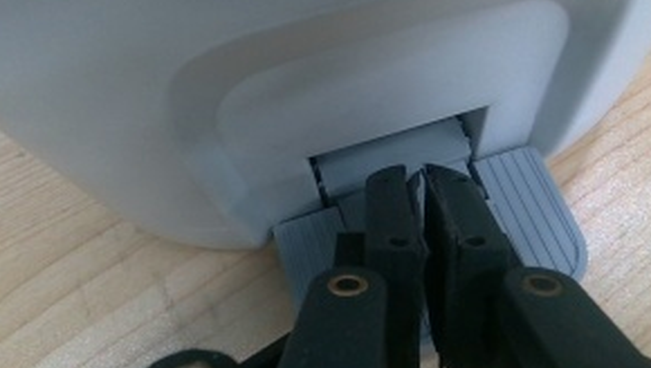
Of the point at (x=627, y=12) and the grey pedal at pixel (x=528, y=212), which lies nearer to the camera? point at (x=627, y=12)
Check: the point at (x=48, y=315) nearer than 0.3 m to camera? yes
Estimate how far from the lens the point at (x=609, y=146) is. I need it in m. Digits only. 0.130
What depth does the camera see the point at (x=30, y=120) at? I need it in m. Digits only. 0.067
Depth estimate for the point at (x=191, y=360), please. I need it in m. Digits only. 0.062
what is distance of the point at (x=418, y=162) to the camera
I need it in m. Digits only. 0.101
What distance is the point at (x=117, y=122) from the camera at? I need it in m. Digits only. 0.068
